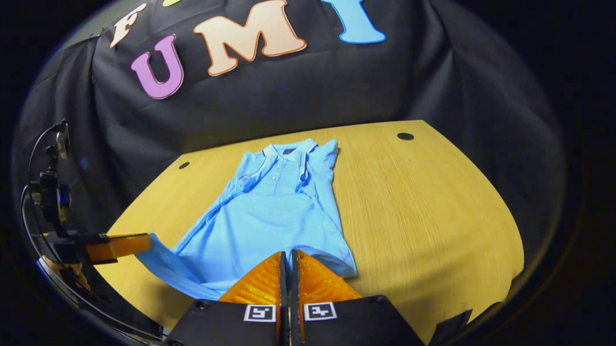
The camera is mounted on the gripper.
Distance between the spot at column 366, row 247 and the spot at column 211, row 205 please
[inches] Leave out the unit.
12.8
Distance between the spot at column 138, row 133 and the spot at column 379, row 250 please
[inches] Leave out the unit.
37.9
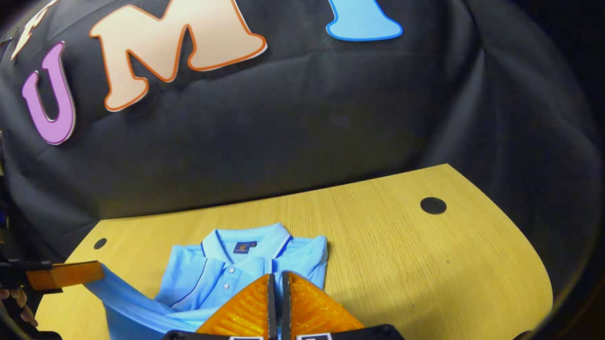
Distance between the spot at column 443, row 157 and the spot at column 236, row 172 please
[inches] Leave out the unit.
21.5
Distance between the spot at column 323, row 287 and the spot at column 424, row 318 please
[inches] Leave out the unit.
6.0
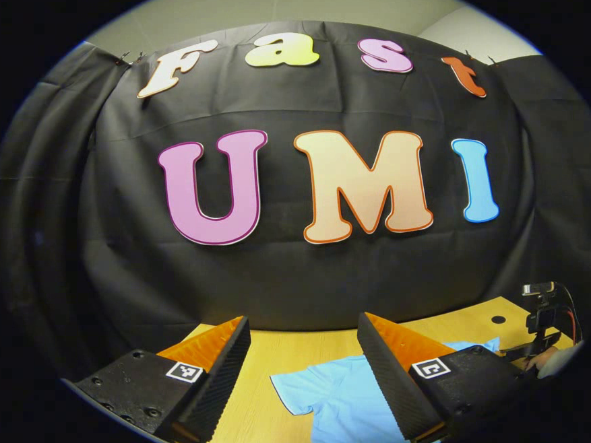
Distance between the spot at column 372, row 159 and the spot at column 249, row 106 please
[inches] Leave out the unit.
14.0
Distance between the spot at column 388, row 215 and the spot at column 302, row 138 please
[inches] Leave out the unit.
11.6
